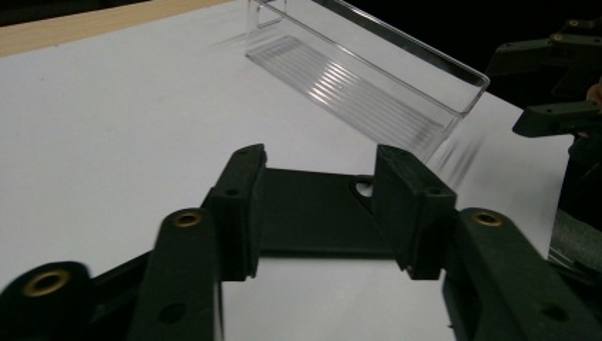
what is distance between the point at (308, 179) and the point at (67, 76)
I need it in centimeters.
25.6 centimeters
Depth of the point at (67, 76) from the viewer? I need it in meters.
0.297 meters
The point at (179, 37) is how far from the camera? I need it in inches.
15.0 inches
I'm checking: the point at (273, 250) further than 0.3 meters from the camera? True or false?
False
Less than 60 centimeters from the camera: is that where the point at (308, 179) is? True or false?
True
